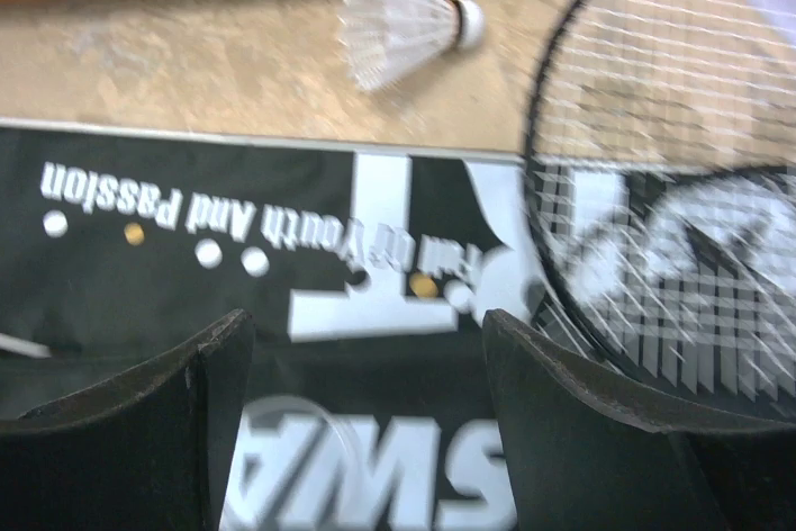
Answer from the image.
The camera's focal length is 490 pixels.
If a push sent the white shuttlecock sliding away from the racket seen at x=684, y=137, which direction would it head from the camera's viewpoint, left or right? Left.
Would cropping away the right half of this picture keep the racket in view? No.
